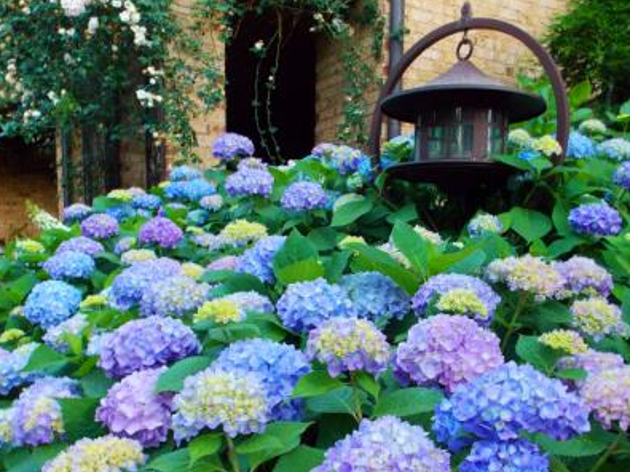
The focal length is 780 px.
Say which is nearer to the lens: the lavender hydrangea flower at (509, 409) or the lantern roof. -> the lavender hydrangea flower
Say which is nearer to the lens: the hanging lantern or point (136, 348). -> point (136, 348)
Say which is nearer to the lens: the lantern handle or point (603, 321). -> point (603, 321)
Say which is nearer to the lens: point (362, 212) or point (488, 439). -> point (488, 439)
Any idea how far the lavender hydrangea flower at (509, 409) is from the lantern roof at (463, 96)? -> 1.01m
